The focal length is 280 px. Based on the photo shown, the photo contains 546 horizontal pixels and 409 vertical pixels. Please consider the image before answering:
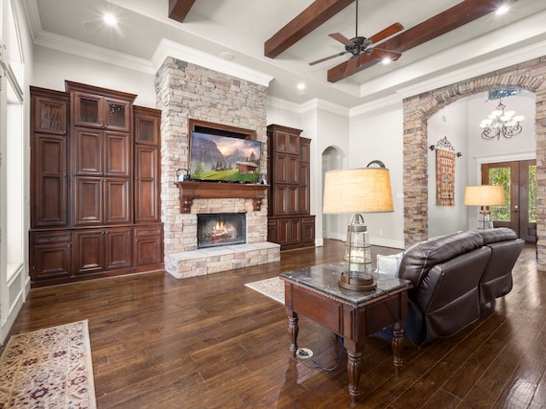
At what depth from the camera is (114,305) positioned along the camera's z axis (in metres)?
3.24

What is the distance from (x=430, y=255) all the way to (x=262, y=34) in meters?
4.78

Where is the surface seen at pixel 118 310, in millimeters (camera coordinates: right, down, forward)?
(-1734, 1194, 3078)

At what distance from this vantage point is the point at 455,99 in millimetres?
6096

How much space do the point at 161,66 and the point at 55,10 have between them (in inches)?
61.1

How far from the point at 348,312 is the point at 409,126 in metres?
6.26

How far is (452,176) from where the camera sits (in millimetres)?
7844

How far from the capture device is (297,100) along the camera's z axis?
23.9ft

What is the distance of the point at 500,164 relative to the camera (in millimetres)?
8226

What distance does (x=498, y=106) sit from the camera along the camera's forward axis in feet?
23.5

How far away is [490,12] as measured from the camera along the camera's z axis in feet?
14.2

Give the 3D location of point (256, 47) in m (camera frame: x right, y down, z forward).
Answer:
(-0.31, -2.94, 5.17)

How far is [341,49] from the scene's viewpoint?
17.8 ft

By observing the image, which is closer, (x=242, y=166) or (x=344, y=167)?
(x=242, y=166)

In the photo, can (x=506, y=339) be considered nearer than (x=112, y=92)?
Yes

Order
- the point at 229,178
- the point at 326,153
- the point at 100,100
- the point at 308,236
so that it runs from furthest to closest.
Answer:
the point at 326,153
the point at 308,236
the point at 229,178
the point at 100,100

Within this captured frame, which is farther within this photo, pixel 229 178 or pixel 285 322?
pixel 229 178

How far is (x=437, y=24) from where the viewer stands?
4571 millimetres

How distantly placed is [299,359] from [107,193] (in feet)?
12.5

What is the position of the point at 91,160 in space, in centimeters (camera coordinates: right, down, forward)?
(-280, -68, 422)

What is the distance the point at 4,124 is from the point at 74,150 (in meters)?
1.71

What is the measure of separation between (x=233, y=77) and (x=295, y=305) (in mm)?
4711

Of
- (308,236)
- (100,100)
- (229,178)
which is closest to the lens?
(100,100)
